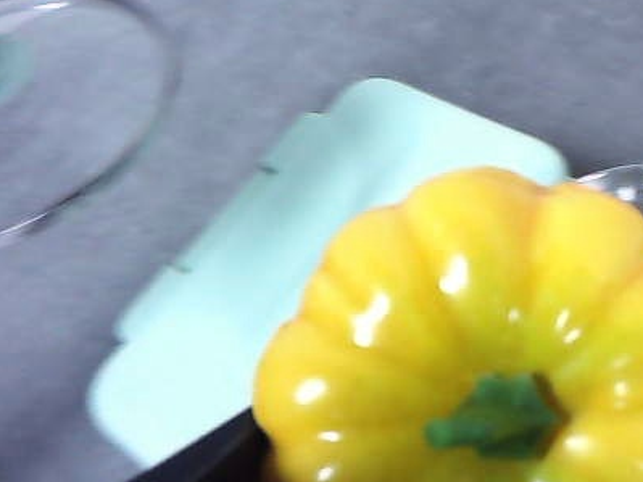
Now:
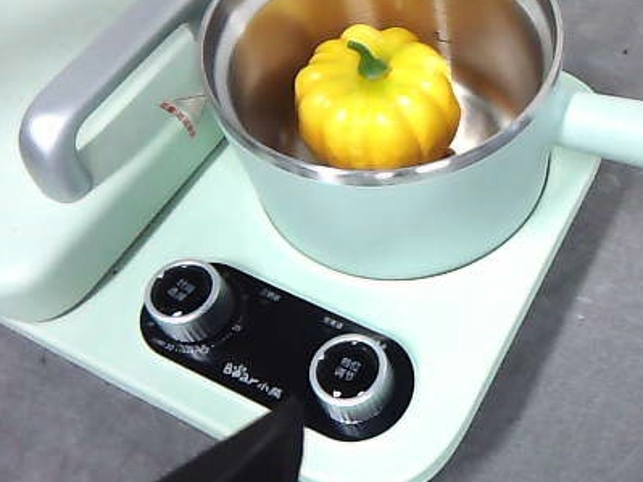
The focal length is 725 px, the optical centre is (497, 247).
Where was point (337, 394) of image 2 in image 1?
out of view
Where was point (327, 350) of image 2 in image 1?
out of view
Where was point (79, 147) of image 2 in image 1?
hidden
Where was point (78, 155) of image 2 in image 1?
hidden
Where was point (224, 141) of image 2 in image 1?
hidden
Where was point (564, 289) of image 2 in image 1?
out of view
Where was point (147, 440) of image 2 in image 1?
out of view
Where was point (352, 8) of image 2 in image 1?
hidden
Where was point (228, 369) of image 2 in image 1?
out of view
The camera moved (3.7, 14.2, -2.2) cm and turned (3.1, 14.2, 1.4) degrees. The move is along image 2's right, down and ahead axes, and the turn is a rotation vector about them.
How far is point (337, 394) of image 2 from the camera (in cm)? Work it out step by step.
Same point in image 1: out of view, so can't triangulate
Estimated depth ≈ 30.1 cm
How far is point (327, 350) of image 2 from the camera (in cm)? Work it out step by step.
Same point in image 1: out of view, so can't triangulate
Estimated depth ≈ 31.0 cm
